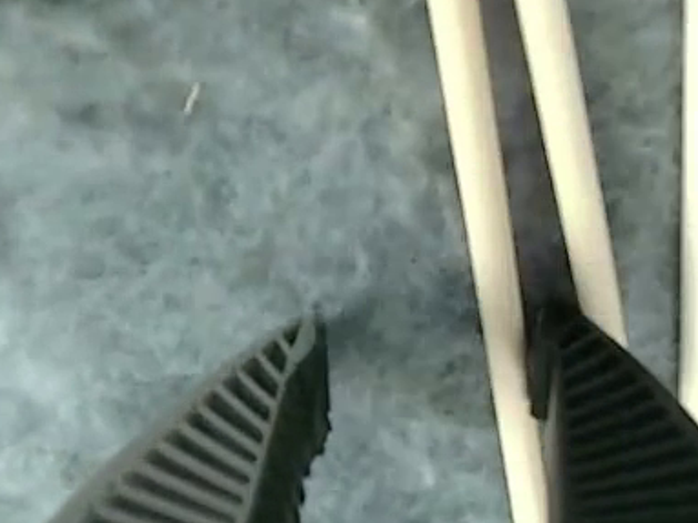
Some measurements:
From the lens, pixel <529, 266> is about 11 centimetres away.
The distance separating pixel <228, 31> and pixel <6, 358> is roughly 6 centimetres.
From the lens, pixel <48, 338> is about 12 centimetres away.
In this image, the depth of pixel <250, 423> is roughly 10 centimetres.
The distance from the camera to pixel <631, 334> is 12 centimetres.
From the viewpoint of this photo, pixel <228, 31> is 10 centimetres away.
